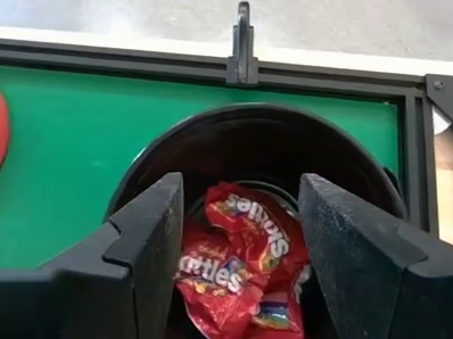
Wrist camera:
<question>If you slide a card upward over the picture from the bottom, which of the round black cup seen at x=256, y=141 or the shiny red candy packet seen at x=221, y=291 disappears sooner? Format: JSON</question>
<answer>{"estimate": "the shiny red candy packet"}</answer>
<question>Compared with the round black cup seen at x=256, y=141, does the shiny red candy packet seen at x=221, y=291 have more room between it and the photo's top edge? Format: JSON</question>
<answer>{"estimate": "yes"}</answer>
